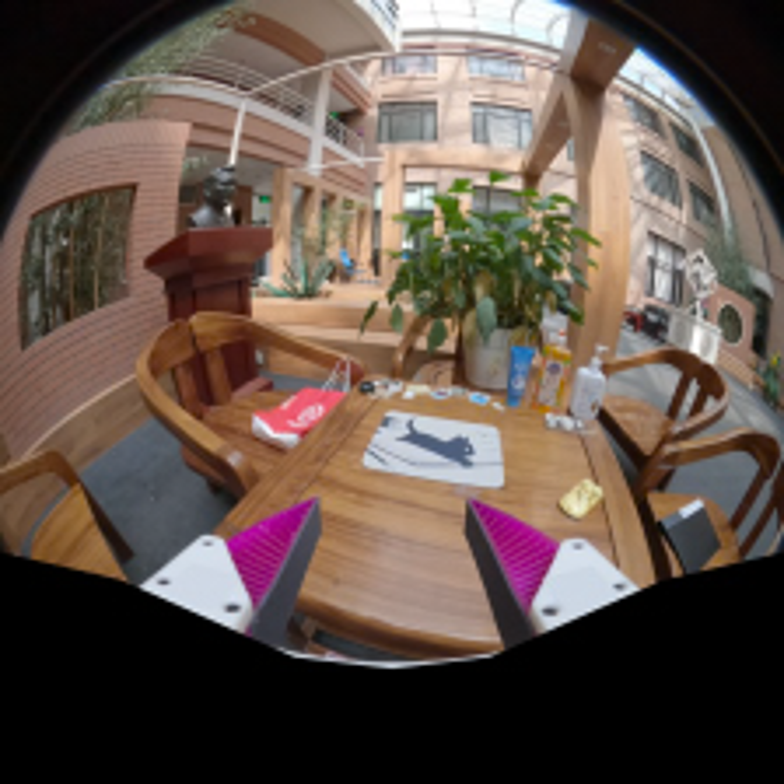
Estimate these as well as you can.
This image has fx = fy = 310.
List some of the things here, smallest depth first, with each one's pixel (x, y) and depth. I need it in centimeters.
- yellow packet: [586, 495], 43.8 cm
- wooden chair: [218, 446], 56.1 cm
- white mouse pad: [404, 442], 60.8 cm
- white pump bottle: [589, 383], 66.4 cm
- orange bottle: [547, 397], 71.8 cm
- blue tube: [523, 358], 71.8 cm
- red paper bag: [285, 425], 87.2 cm
- bronze bust: [218, 194], 118.0 cm
- dark red wooden pedestal: [201, 267], 122.0 cm
- wooden chair: [446, 369], 143.9 cm

